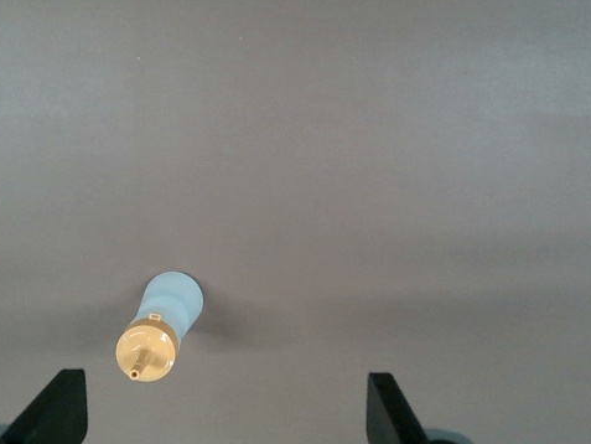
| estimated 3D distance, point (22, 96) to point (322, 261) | 39.8 centimetres. |
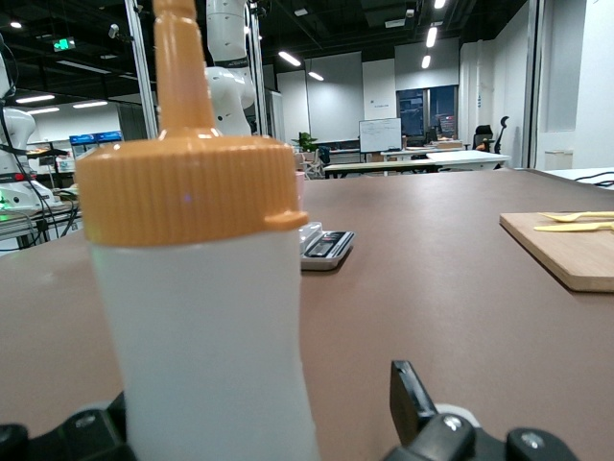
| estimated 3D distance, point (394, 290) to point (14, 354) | 35.7 centimetres. |
